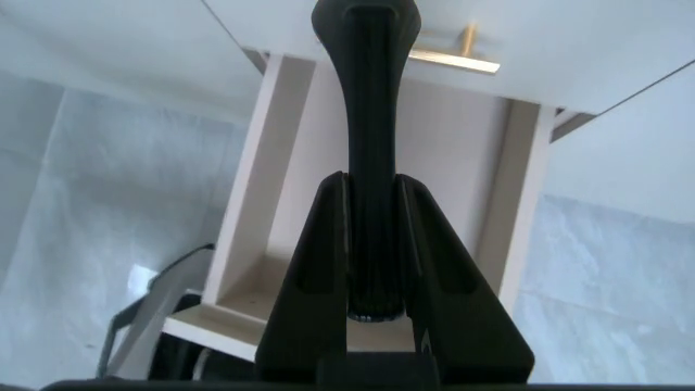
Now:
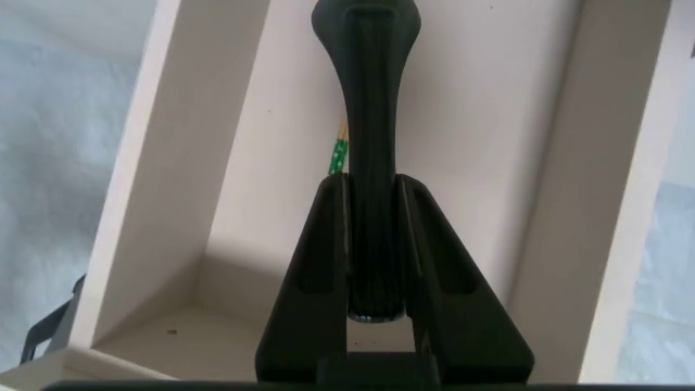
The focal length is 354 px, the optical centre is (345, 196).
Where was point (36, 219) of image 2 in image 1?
[99, 232]
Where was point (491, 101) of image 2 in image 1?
[459, 153]
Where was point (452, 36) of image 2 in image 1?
[433, 110]
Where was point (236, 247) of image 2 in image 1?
[286, 250]
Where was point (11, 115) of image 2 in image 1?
[79, 146]
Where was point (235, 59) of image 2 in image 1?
[291, 126]
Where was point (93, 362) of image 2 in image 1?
[219, 313]
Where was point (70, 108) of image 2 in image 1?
[128, 140]
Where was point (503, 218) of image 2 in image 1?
[468, 231]
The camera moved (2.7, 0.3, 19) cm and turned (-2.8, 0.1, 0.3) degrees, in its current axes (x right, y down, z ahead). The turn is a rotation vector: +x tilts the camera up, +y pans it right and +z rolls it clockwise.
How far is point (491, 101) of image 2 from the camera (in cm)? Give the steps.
Same point in image 1: (459, 153)
Lens distortion: small
With the camera's turn undone = (459, 153) rotated by (2.8, -0.1, -0.3) degrees = (459, 135)
Disparity in y = 135 - 101 = 34 px
Pixels from centre = 135 - 196 = -61 px
Depth = (focal length * move down - pixels from centre * move ahead) / disparity = (354 * 0.3 - (-61) * 19) / 34 = (106.2 - (-1159)) / 34 = 1265.2 / 34 = 37.2 cm
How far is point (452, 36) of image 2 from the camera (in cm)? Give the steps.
Same point in image 1: (433, 110)
Lens distortion: small
With the camera's turn undone = (433, 110) rotated by (2.8, -0.1, -0.3) degrees = (433, 91)
Disparity in y = 91 - 36 = 55 px
Pixels from centre = 91 - 196 = -105 px
Depth = (focal length * move down - pixels from centre * move ahead) / disparity = (354 * 0.3 - (-105) * 19) / 55 = (106.2 - (-1995)) / 55 = 2101.2 / 55 = 38.2 cm
